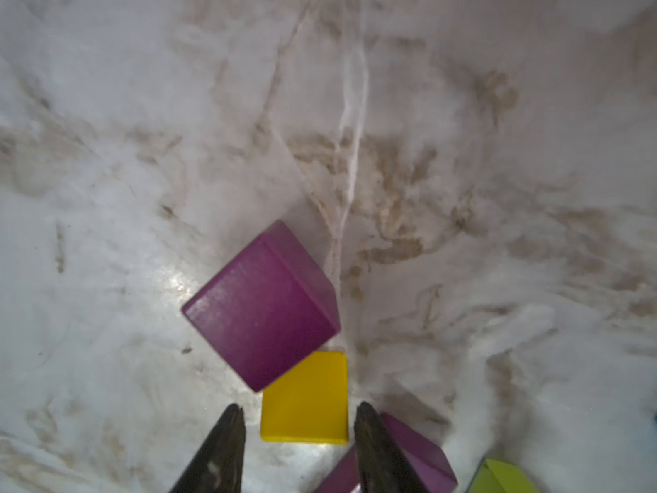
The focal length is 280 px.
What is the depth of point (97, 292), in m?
0.102
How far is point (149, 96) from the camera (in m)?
0.086
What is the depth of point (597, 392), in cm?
10.0
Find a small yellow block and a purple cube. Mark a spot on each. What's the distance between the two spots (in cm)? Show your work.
Small yellow block: pixel (305, 397), depth ≈ 9.4 cm
Purple cube: pixel (260, 301), depth ≈ 6.7 cm
Difference across the image ≈ 3.5 cm
Depth difference = 9.4 - 6.7 = 2.7 cm
Straight-line distance = √(difference across the image² + depth difference²) = √(3.5² + 2.7²) = 4.4 cm
